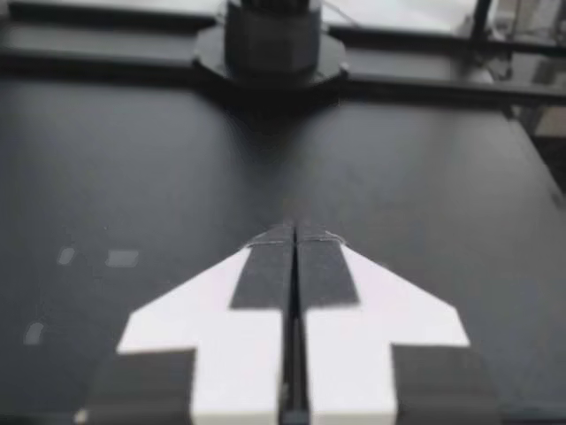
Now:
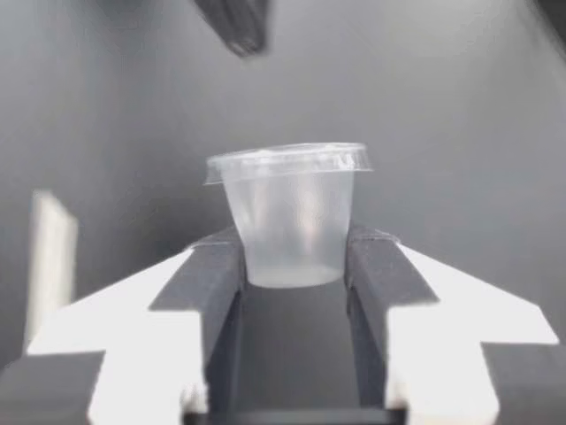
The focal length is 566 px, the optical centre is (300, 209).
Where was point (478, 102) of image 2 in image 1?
[513, 241]
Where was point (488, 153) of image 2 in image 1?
[519, 272]
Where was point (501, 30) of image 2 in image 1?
[531, 198]
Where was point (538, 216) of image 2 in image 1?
[551, 312]
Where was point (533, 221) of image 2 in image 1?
[548, 315]
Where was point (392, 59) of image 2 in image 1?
[457, 212]
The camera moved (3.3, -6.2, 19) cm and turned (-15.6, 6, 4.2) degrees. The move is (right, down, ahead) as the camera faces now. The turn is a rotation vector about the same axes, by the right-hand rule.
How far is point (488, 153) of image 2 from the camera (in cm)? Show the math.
In image 1: (519, 272)
Lens distortion: small
Without the rotation = (519, 272) rotated by (15.6, -6, -4.2) degrees = (453, 104)
Parallax in y = 104 - 153 = -49 px
Pixels from centre = 104 - 209 = -105 px
Depth = (focal length · move down - pixels from centre · move ahead) / parallax = (566 · (-6.2) - (-105) · 19) / (-49) = (-3509.2 - (-1995)) / (-49) = -1514.2 / (-49) = 30.9 cm
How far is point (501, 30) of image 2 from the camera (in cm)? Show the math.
In image 1: (531, 198)
Lens distortion: small
Without the rotation = (531, 198) rotated by (15.6, -6, -4.2) degrees = (466, 27)
Parallax in x = 466 - 501 = -35 px
Pixels from centre = 466 - 300 = 166 px
Depth = (focal length · move right - pixels from centre · move ahead) / parallax = (566 · 3.3 - 166 · 19) / (-35) = (1867.8 - 3154) / (-35) = -1286.2 / (-35) = 36.7 cm
